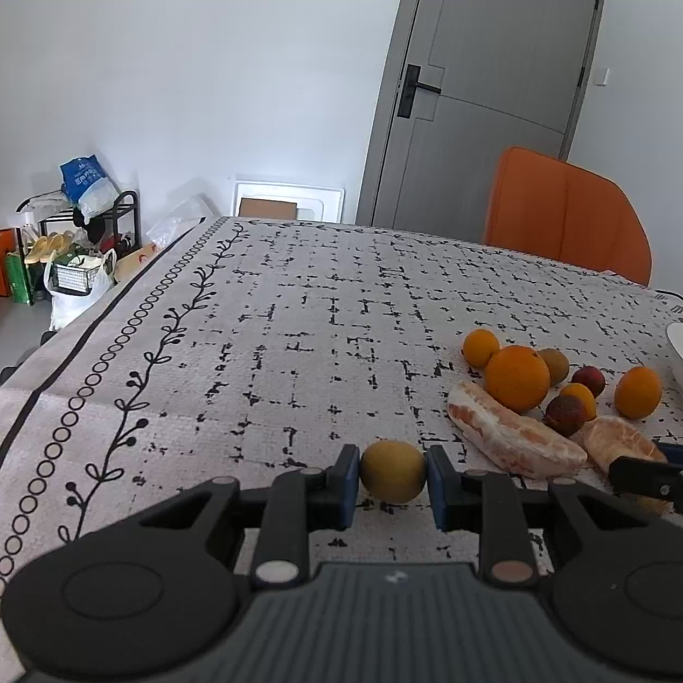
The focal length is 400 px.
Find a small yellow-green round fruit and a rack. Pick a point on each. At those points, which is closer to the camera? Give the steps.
Small yellow-green round fruit: at (392, 477), depth ≈ 13.4 cm
Rack: at (76, 243), depth ≈ 126.8 cm
Comparison: 13.4 < 126.8
Closer to the camera: small yellow-green round fruit
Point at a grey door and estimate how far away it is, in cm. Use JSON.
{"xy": [480, 108], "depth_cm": 143.3}
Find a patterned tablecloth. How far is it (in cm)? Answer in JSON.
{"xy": [292, 334], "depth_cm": 25.3}
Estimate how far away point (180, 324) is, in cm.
24.1
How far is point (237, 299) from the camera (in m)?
0.286
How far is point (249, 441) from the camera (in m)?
0.177
